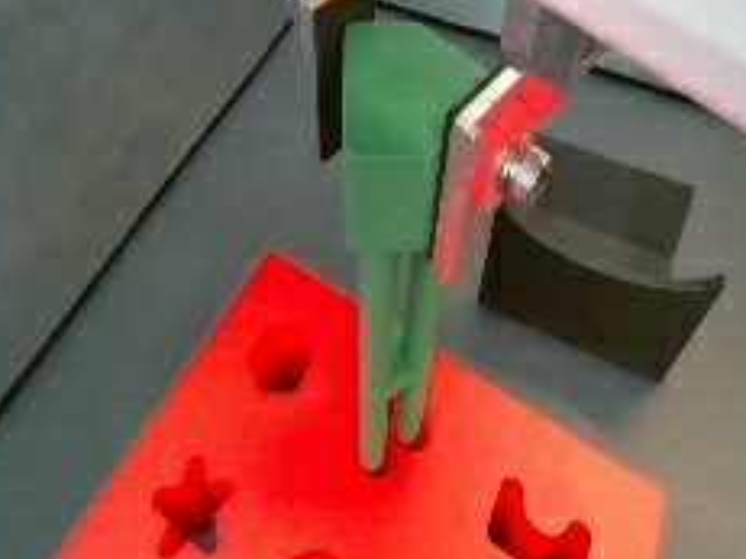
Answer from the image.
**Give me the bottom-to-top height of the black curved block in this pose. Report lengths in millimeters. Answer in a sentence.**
The black curved block rises 63 mm from the table.

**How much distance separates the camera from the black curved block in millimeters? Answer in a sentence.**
The z-distance from the camera to the black curved block is 284 mm.

